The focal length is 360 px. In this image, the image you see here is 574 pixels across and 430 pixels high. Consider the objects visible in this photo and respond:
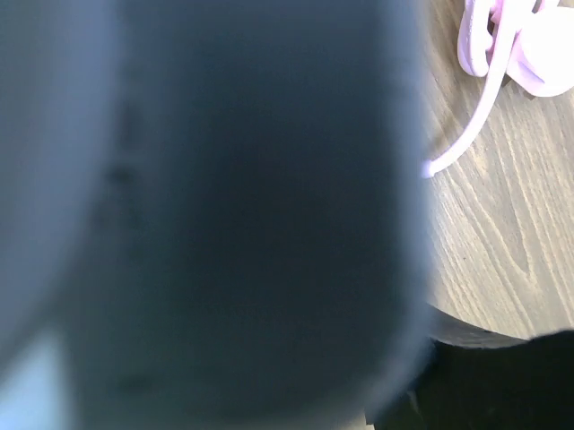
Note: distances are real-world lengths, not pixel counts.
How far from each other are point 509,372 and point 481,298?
0.730 feet

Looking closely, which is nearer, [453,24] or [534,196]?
[453,24]

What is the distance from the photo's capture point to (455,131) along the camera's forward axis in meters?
0.203

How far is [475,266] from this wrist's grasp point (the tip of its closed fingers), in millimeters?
151

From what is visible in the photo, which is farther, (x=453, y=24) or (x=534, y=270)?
(x=534, y=270)

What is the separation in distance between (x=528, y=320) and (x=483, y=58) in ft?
0.592

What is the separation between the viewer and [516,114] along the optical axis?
19.9 centimetres

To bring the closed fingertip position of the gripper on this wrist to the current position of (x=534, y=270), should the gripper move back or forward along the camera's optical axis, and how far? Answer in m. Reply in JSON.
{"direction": "forward", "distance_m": 0.081}

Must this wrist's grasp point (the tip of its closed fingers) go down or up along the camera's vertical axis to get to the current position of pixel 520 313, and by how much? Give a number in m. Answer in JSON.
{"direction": "down", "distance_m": 0.047}

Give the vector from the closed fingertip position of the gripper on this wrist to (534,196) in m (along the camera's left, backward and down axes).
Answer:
(-0.155, -0.065, -0.032)

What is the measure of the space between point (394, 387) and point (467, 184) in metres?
0.167

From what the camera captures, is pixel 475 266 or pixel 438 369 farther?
pixel 475 266

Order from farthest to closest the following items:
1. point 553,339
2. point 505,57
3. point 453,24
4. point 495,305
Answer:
point 495,305
point 453,24
point 505,57
point 553,339

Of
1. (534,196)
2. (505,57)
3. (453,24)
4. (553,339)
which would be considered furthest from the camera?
(534,196)

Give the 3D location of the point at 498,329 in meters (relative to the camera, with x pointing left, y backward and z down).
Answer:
(-0.146, -0.245, 0.078)

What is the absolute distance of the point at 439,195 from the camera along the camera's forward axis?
0.215 meters

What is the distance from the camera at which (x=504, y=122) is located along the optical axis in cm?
20.1

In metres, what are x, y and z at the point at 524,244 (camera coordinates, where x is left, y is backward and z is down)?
(-0.151, -0.225, 0.017)

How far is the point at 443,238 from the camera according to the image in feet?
0.734

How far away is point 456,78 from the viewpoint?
194mm

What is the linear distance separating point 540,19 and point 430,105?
0.059 m

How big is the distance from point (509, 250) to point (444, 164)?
0.078m

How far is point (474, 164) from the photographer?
0.209m

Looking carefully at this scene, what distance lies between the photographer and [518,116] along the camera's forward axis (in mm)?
200

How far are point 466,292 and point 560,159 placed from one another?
99 millimetres

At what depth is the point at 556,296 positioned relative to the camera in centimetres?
23.7

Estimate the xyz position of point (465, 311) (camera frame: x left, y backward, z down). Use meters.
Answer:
(-0.121, -0.241, 0.064)
